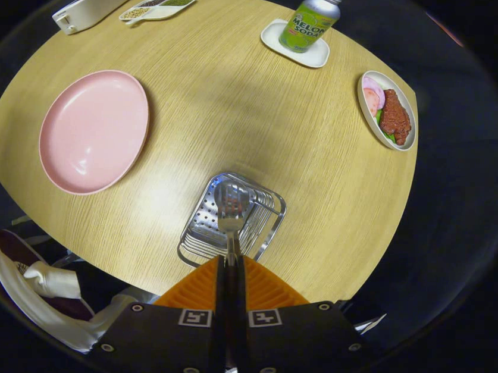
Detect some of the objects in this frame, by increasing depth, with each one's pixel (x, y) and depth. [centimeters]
pink oval plate: [94, 132], 22.8 cm
metal wire basket: [201, 240], 24.6 cm
white divided tray: [318, 54], 27.3 cm

